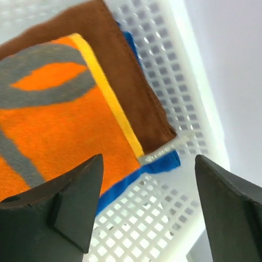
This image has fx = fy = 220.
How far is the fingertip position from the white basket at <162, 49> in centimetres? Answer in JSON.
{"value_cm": 10.4}
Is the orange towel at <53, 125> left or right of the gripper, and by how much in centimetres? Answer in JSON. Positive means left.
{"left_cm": 7.3}
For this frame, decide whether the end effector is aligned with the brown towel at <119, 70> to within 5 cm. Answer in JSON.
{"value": true}
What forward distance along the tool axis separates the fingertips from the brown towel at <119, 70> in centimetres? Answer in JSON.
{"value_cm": 7.9}
